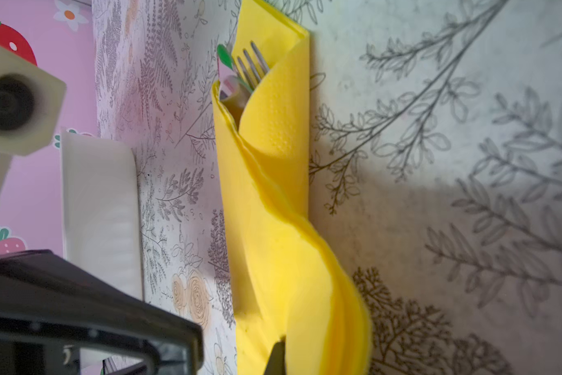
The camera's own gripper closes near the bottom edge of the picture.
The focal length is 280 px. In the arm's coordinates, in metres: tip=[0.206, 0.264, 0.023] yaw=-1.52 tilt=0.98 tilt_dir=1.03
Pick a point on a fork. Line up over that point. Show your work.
Fork: at (240, 68)
Going straight down, the gripper lands at: (315, 347)
Error right in the image ~ -0.036 m
Error up in the image ~ 0.107 m
Image right, in the arm's axes = (cos(yaw), sin(yaw)) = (cos(-1.52), sin(-1.52)) = (0.051, -0.999)
Image up, in the arm's axes = (-sin(yaw), cos(yaw)) = (0.999, 0.051)
Move = error right * image right + error up * image up = -0.036 * (0.051, -0.999) + 0.107 * (0.999, 0.051) = (0.105, 0.041) m
New position = tip + move = (0.206, 0.264) + (0.105, 0.041) = (0.311, 0.305) m
Length of the move = sqrt(0.105**2 + 0.041**2) = 0.113 m
Lined up before the move (within 0.02 m)? 0.113 >= 0.02, so no
